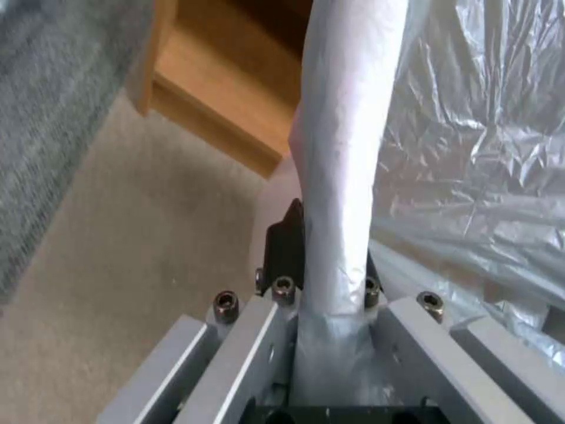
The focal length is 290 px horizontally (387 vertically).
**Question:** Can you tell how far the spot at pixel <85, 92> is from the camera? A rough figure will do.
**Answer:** Around 38cm.

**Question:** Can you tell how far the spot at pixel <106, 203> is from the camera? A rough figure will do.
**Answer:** Around 35cm.

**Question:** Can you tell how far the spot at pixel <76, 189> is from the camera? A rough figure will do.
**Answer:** Around 34cm.

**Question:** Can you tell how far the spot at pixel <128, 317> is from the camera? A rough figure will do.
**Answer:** Around 33cm.

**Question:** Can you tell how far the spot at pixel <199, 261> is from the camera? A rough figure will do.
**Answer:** Around 39cm.

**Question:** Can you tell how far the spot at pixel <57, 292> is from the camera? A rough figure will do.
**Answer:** Around 30cm.

